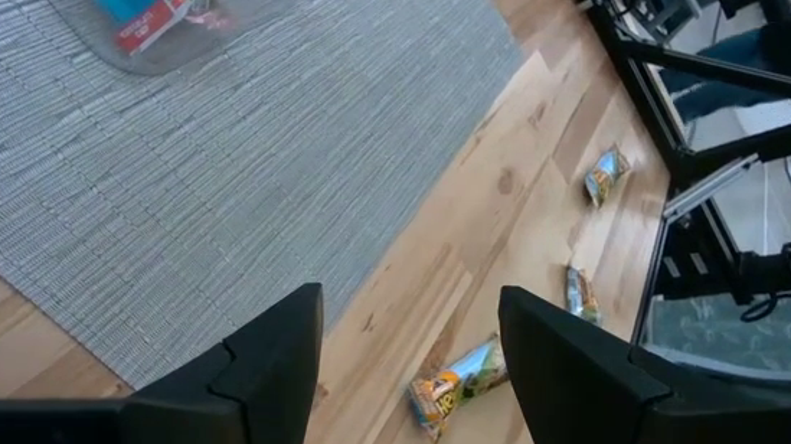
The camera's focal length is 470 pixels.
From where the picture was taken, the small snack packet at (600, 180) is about 0.539 meters away.
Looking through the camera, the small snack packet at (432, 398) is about 0.299 meters away.
